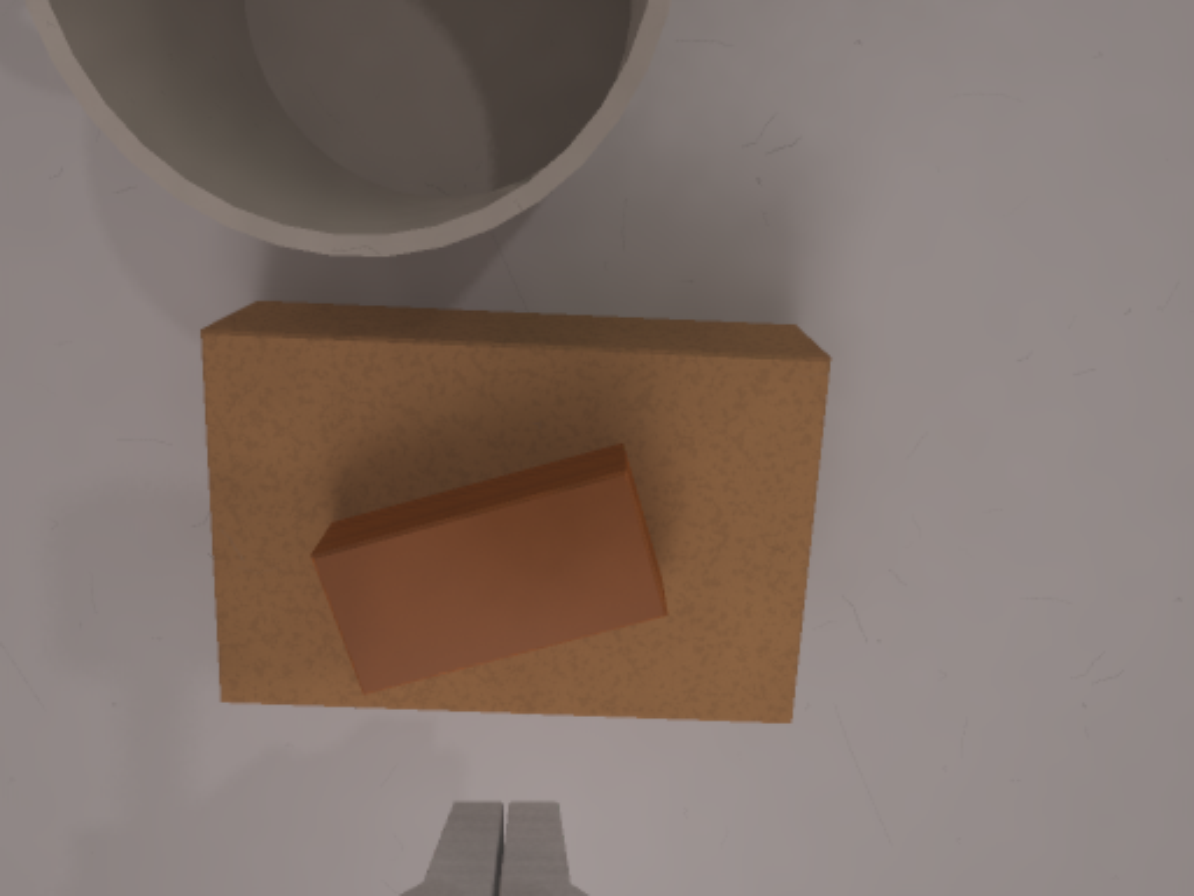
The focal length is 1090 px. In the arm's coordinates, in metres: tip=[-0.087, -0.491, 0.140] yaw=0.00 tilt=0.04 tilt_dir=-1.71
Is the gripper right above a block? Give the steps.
Block: at (490, 570)
Going straight down, the gripper lands at: (528, 654)
Error right in the image ≈ -0.006 m
Error up in the image ≈ 0.028 m
Image right, in the arm's axes = (cos(yaw), sin(yaw)) = (cos(0.00), sin(0.00)) = (1.000, 0.000)
Image up, in the arm's axes = (-sin(yaw), cos(yaw)) = (0.000, 1.000)
Move = error right × image right + error up × image up = -0.006 × (1.000, 0.000) + 0.028 × (0.000, 1.000) = (-0.006, 0.028) m
Goal = tip + move = (-0.087, -0.491) + (-0.006, 0.028) = (-0.093, -0.463) m
Distance to move = √((-0.006)² + 0.028²) = 0.029 m
Lined up (within 0.02 m)? 0.029 ≥ 0.02, so no
